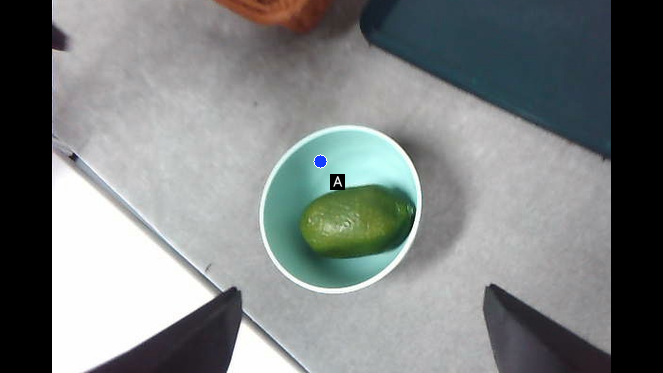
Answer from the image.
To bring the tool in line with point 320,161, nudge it left.
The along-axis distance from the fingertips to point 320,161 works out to 22.1 cm.
